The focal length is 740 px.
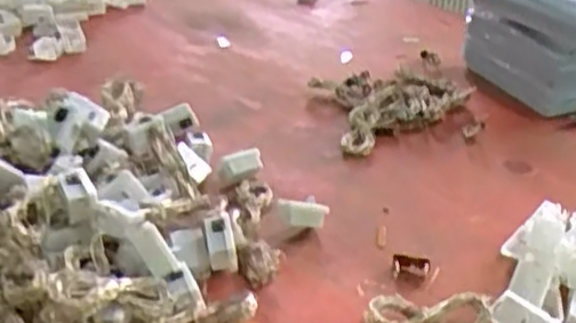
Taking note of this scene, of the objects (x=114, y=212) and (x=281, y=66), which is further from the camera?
(x=281, y=66)

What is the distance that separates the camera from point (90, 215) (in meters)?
0.382

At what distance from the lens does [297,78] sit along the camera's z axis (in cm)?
64.1

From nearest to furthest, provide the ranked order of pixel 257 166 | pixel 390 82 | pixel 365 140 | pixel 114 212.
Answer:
pixel 114 212 < pixel 257 166 < pixel 365 140 < pixel 390 82

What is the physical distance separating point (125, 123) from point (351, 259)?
0.183 m

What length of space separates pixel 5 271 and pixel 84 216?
4.5 cm

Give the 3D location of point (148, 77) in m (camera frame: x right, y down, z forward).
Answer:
(-0.121, -0.073, 0.668)

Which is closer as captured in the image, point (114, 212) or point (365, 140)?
point (114, 212)

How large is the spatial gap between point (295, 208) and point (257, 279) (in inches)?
2.25

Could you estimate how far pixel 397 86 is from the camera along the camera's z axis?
2.061 ft

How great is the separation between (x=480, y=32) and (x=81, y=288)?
460 millimetres

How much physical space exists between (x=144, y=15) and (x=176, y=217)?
1.396 feet

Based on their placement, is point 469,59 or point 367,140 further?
point 469,59

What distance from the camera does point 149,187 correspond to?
45.6cm

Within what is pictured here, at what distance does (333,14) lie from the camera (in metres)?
0.815

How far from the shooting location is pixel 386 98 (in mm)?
597

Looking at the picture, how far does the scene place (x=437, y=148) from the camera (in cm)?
54.9

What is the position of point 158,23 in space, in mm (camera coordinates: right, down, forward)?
(-130, -140, 778)

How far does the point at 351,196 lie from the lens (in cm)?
48.8

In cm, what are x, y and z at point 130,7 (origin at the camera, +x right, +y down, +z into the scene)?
(-16.3, -16.1, 80.9)

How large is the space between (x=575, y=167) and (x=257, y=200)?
241 mm

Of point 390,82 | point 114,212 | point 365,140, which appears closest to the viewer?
point 114,212

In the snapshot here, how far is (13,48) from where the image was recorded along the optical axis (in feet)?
2.274
